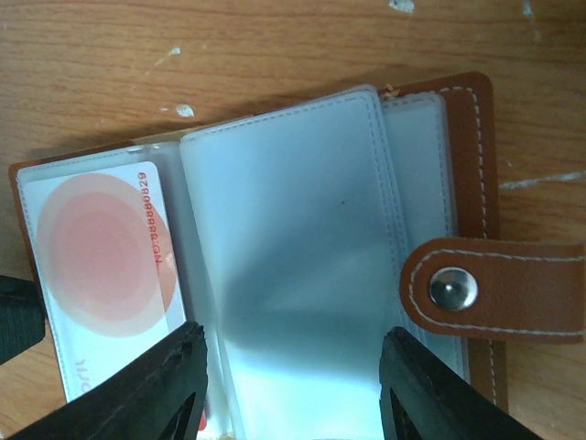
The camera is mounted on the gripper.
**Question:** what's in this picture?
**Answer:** An open brown card holder with clear plastic sleeves on a wooden surface, with black gripper fingers at the bottom of the view.

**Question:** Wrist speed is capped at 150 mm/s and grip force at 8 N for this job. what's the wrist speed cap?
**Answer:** 150 mm/s

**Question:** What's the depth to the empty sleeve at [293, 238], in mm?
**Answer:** 93 mm

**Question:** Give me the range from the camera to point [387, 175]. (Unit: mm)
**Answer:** 84 mm

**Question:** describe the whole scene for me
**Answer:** A brown card holder with light stitching lies open on a scuffed wood-grain surface, with a white card marked with a pinkish-red circle in the left sleeve. Clear sleeves fill the middle, and a strap with a metal snap is on the right. Two dark gripper fingers reach in from the bottom edge, and another dark piece shows at the left edge.

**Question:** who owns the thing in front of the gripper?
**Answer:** Can't tell from the photo.

